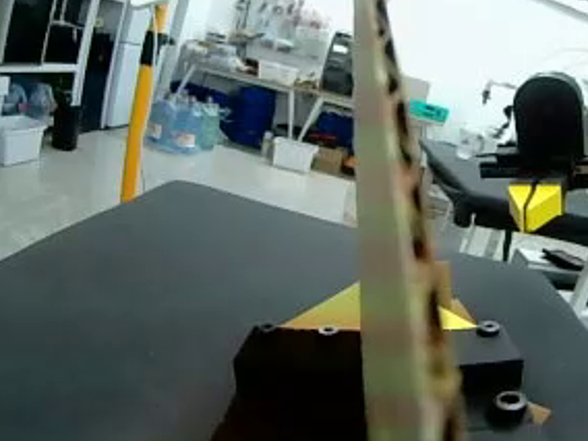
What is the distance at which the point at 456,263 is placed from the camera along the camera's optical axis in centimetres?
66.5

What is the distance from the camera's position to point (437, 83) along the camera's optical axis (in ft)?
13.85

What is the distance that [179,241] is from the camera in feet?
1.81

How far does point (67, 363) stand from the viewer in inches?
11.83

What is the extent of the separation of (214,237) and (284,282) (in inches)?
5.23

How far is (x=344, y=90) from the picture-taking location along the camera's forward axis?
4213 mm

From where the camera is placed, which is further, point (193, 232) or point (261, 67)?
point (261, 67)

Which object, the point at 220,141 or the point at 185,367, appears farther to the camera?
the point at 220,141

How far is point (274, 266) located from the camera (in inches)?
21.67

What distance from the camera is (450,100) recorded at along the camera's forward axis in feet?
13.87

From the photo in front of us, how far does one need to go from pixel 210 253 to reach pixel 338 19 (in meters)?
4.46

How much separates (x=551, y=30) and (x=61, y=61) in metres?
5.00

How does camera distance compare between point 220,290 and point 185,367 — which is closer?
point 185,367

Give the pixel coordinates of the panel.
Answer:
[398, 54]

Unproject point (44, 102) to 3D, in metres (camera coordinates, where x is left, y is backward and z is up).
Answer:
(1.906, -2.817, 0.746)

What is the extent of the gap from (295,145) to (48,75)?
2.32m

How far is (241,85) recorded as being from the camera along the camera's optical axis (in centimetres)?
450.7

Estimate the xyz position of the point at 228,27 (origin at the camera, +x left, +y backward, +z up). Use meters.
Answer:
(0.815, -4.653, 2.156)
